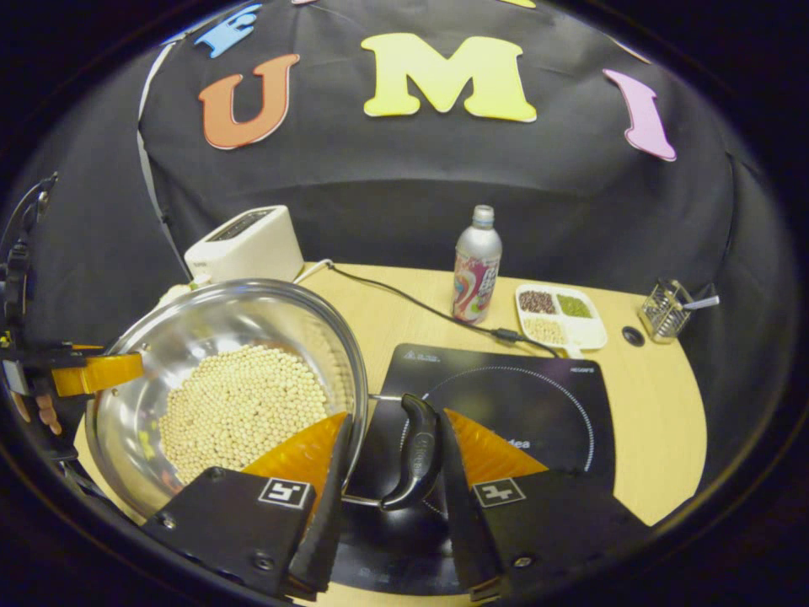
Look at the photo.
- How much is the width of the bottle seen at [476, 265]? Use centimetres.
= 6.5
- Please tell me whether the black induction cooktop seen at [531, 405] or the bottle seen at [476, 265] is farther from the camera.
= bottle
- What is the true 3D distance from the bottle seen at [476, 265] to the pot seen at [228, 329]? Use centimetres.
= 32.1
